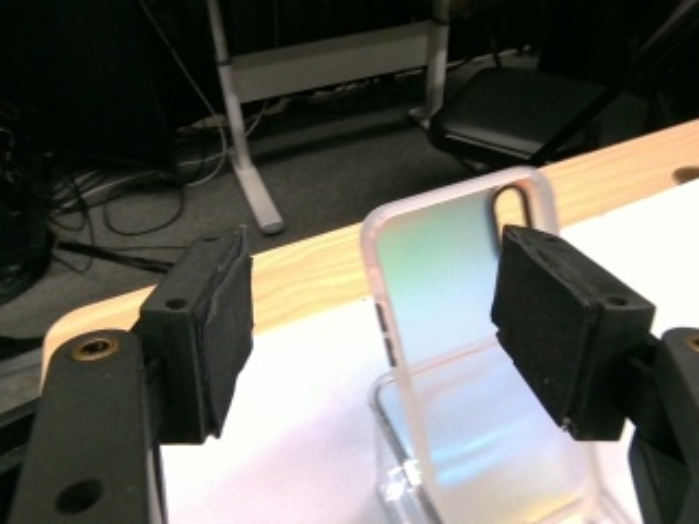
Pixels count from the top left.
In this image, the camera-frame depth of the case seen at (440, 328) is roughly 172 mm.
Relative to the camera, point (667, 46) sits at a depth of 656 mm.
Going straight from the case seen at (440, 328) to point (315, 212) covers 1306 mm.
